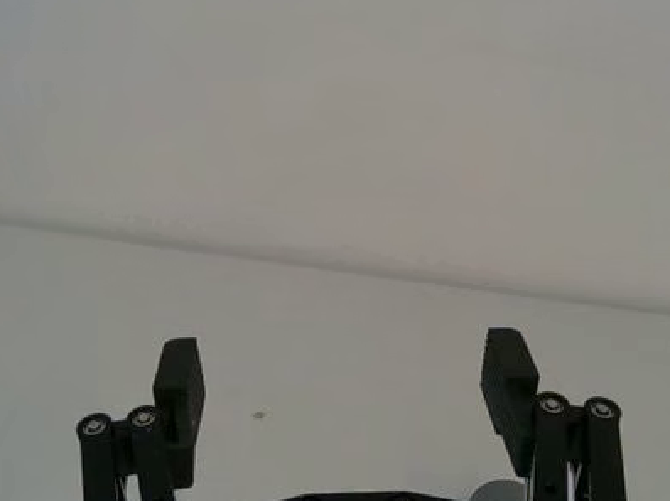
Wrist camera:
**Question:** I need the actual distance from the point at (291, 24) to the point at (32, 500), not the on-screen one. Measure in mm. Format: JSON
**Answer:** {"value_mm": 288}

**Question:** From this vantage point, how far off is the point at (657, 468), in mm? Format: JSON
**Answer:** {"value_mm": 310}

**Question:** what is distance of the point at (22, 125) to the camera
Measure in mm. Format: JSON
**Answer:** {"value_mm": 488}

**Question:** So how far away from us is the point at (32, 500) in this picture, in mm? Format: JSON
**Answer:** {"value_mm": 298}

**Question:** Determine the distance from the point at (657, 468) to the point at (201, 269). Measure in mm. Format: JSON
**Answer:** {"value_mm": 306}

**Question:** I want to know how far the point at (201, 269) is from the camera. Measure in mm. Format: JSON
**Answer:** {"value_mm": 469}

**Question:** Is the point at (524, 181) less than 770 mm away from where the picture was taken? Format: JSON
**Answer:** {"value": true}

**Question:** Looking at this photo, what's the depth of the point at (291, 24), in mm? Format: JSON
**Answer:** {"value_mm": 390}

